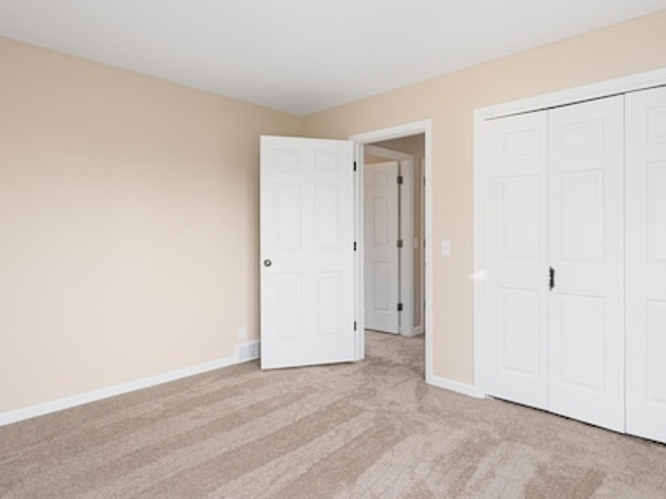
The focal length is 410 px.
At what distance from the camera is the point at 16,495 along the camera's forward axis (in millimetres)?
2233

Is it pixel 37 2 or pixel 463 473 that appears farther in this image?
pixel 37 2

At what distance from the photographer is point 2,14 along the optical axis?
268cm

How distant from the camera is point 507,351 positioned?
2.86 metres

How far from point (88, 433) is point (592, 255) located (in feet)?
10.8

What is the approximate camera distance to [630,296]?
2.24m

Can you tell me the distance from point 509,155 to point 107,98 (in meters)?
3.03

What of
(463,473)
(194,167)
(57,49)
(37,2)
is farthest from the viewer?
(194,167)

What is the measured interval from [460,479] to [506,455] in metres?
0.36

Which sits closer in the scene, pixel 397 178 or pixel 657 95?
pixel 657 95

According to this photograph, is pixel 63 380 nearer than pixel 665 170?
No

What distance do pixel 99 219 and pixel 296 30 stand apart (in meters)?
2.03

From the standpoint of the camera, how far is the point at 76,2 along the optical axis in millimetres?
2483

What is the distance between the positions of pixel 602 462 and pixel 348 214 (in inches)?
108

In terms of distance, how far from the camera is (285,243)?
12.9 feet

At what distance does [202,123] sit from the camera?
153 inches

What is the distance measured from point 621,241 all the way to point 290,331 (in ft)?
9.16

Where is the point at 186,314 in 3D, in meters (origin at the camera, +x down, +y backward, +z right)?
(0.55, -3.85, -1.22)

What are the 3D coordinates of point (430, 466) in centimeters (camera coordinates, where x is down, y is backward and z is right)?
(113, -215, 52)

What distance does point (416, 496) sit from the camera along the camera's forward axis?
192 cm

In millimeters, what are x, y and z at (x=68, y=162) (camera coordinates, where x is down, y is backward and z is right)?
(-627, -3243, -1832)

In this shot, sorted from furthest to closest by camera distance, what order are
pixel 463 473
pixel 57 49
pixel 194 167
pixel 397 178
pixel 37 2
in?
pixel 397 178 > pixel 194 167 > pixel 57 49 > pixel 37 2 > pixel 463 473

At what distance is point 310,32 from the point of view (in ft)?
8.68
